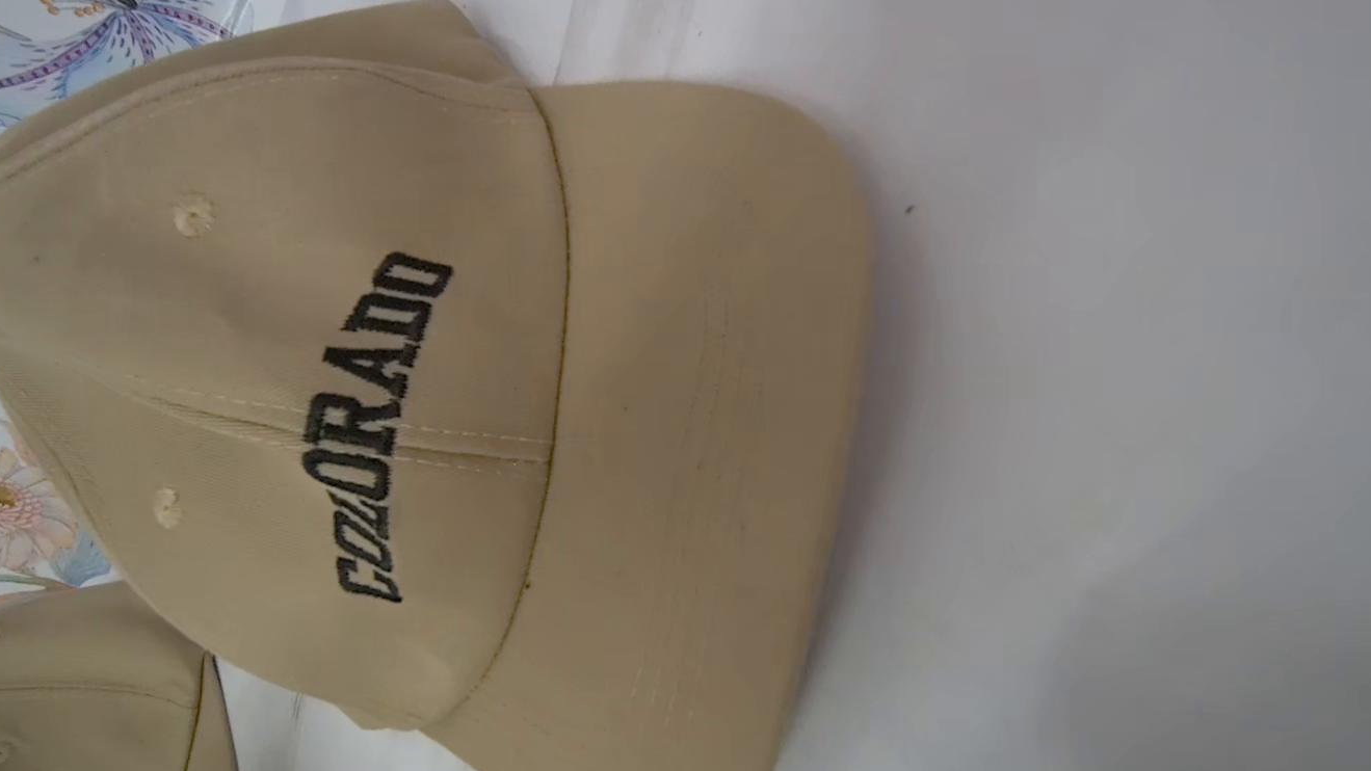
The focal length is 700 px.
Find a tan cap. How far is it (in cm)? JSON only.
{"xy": [417, 341], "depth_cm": 15.2}
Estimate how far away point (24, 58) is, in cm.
36.2
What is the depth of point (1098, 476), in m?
0.10
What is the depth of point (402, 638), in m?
0.18
